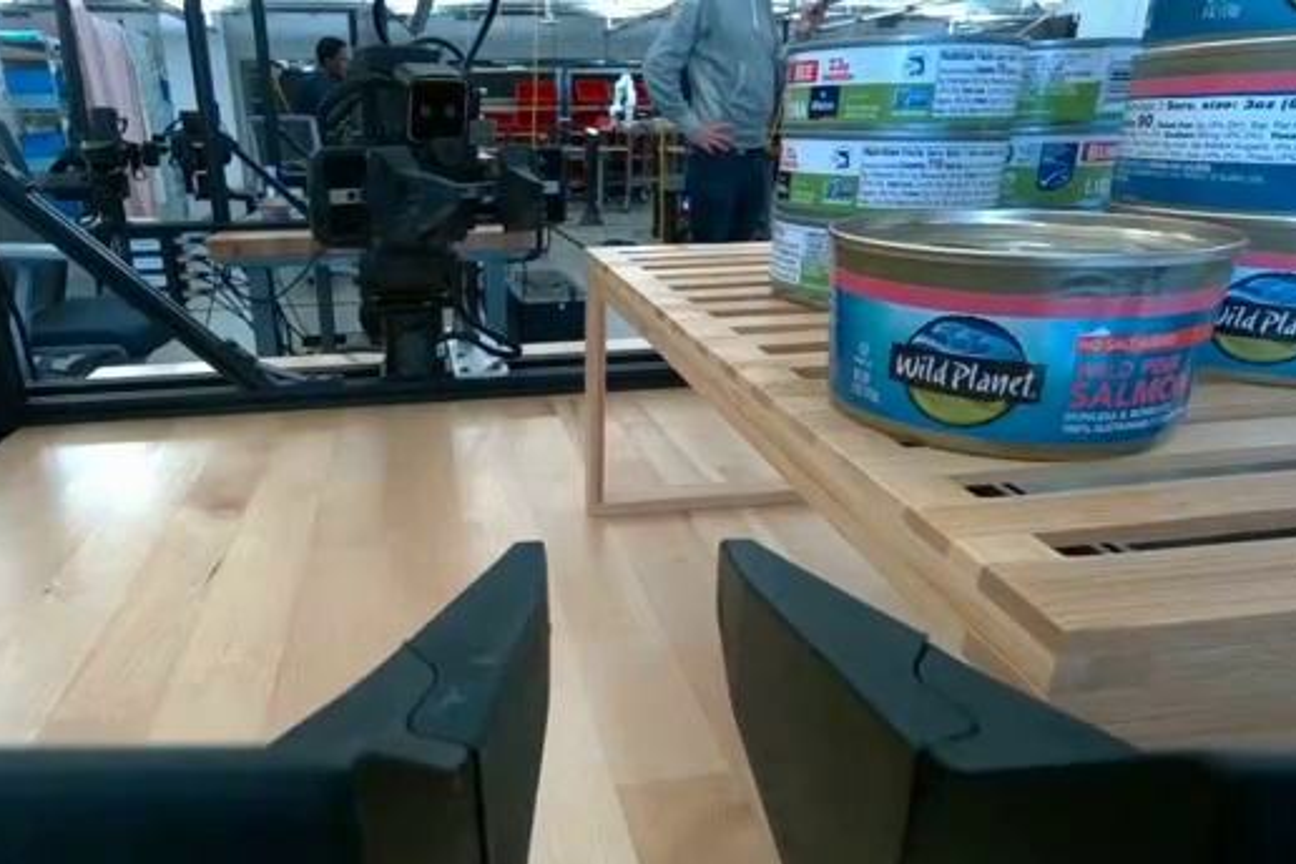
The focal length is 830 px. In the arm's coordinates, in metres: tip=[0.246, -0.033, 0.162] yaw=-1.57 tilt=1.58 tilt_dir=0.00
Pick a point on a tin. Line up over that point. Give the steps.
Tin: at (1026, 317)
Spot straight below the gripper: below the picture
Gap right in the picture ≈ 0.085 m
Gap up in the picture ≈ 0.065 m
Picture right, in the arm's axes = (cos(yaw), sin(yaw)) = (cos(-1.57), sin(-1.57)) = (0.001, -1.000)
Picture up, in the arm's axes = (-sin(yaw), cos(yaw)) = (1.000, 0.001)
Move = gap right * picture right + gap up * picture up = 0.085 * (0.001, -1.000) + 0.065 * (1.000, 0.001) = (0.065, -0.085) m
Target = tip + move = (0.246, -0.033) + (0.065, -0.085) = (0.311, -0.118) m
Length of the move = sqrt(0.065^2 + (-0.085)^2) = 0.107 m
Already lined up (within 0.02 m)? 0.107 >= 0.02, so no
